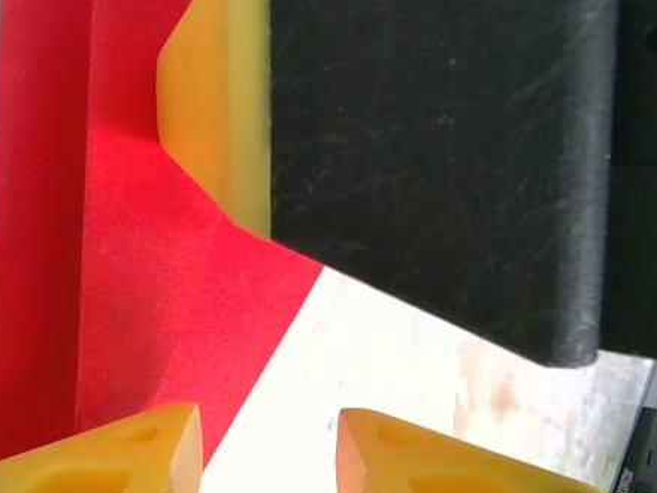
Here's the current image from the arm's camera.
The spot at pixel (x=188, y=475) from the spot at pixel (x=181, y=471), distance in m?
0.007 metres.
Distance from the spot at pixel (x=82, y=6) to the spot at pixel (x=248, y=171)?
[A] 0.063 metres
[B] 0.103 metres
A
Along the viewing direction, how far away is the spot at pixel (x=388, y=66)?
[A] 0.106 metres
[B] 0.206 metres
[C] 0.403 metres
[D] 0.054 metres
D
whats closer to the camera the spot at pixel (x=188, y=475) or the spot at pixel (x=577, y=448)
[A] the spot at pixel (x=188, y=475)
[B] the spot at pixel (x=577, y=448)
A
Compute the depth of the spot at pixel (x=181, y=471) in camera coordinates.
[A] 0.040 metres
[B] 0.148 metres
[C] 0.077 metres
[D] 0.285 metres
C
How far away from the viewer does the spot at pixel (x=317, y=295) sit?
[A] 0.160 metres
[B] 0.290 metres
A
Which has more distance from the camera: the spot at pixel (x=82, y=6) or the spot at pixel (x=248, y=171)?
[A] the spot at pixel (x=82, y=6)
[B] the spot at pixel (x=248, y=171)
A
